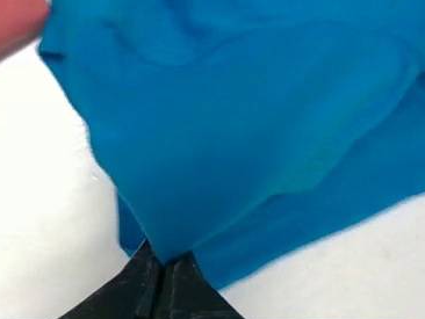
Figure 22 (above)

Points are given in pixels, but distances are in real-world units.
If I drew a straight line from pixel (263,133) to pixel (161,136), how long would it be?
About 5.7 cm
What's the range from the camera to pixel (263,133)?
About 24.9 cm
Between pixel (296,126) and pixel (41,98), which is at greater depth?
Pixel (41,98)
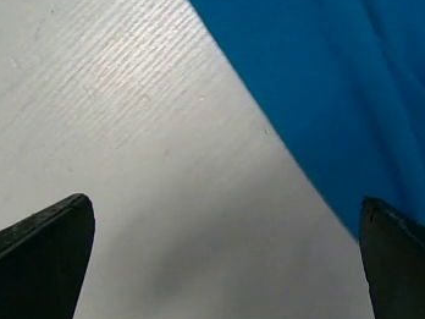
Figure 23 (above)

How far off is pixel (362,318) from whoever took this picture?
About 24.4 cm
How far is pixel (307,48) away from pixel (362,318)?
About 14.0 cm
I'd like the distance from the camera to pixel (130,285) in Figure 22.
About 9.8 cm
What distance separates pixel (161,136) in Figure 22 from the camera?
About 26.2 cm
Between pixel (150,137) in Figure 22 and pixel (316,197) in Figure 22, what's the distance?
About 12.5 cm
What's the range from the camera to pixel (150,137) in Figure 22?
About 26.5 cm
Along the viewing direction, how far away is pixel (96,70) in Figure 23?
About 23.0 cm
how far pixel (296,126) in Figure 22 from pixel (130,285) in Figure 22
About 17.0 cm
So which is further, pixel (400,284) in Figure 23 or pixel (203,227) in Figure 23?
Pixel (203,227) in Figure 23
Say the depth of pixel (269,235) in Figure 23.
About 23.9 cm
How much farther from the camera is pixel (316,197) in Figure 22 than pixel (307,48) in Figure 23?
9.9 cm
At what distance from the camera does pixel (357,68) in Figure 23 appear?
About 21.3 cm
